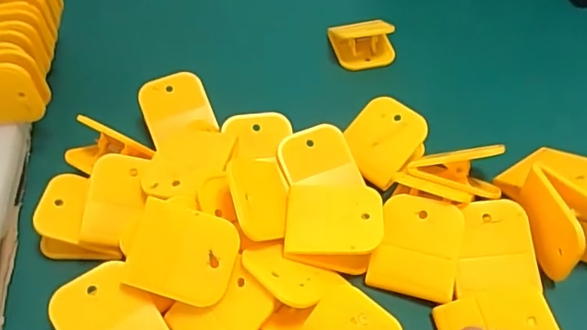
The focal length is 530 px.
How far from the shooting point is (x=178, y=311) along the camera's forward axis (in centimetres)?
29.3

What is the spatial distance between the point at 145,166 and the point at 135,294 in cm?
8.0

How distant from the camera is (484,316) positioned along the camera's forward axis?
0.273m

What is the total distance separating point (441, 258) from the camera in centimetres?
29.4

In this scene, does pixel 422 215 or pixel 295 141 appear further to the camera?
pixel 295 141

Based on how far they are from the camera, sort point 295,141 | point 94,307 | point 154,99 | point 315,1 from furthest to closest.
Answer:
point 315,1
point 154,99
point 295,141
point 94,307

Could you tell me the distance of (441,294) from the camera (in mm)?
292

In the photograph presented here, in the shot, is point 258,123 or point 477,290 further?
point 258,123

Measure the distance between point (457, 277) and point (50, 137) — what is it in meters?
0.312

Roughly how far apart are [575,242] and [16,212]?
1.103 feet

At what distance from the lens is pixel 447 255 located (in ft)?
0.965

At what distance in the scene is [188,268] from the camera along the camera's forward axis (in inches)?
11.03

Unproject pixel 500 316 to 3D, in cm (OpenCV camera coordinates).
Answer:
(10.5, 7.7, 27.0)

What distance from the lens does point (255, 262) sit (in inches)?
11.16

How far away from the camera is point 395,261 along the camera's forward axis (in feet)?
0.985

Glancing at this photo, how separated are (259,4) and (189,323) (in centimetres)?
34.8

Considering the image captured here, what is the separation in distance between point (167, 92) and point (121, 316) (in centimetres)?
17.2

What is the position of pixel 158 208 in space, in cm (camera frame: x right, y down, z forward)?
(-7.2, 2.3, 28.7)

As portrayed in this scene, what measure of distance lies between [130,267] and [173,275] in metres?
0.025

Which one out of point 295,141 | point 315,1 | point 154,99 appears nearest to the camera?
point 295,141

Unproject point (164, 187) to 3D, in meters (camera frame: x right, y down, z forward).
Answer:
(-0.076, 0.013, 0.315)

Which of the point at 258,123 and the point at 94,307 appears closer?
the point at 94,307

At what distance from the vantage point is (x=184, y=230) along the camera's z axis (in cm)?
28.3
